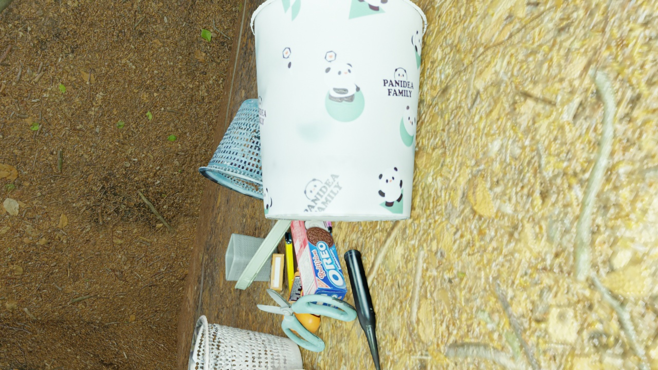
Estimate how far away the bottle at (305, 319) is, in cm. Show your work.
Edge pixels: (294, 276), (318, 328)
Actual span across the view: about 10.5 cm
Apparent span = sqrt((318 - 294)^2 + (328 - 276)^2) = 57 px
Focal length: about 470 px
Depth = focal length * actual span / apparent span = 470 * 10.5 / 57 = 86.6 cm
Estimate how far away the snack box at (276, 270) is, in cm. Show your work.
Edge pixels: (278, 253), (275, 290)
Actual span across the view: about 8.2 cm
Apparent span = sqrt((278 - 275)^2 + (290 - 253)^2) = 37 px
Depth = focal length * actual span / apparent span = 470 * 8.2 / 37 = 104.2 cm
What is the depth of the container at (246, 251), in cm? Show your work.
Edge pixels: (237, 233), (237, 280)
Actual span across the view: about 11.7 cm
Apparent span = 280 - 233 = 47 px
Depth = focal length * actual span / apparent span = 470 * 11.7 / 47 = 117.0 cm
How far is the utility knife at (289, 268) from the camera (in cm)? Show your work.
Edge pixels: (286, 231), (289, 296)
Actual span across the view: about 12.6 cm
Apparent span = sqrt((289 - 286)^2 + (296 - 231)^2) = 65 px
Depth = focal length * actual span / apparent span = 470 * 12.6 / 65 = 91.1 cm
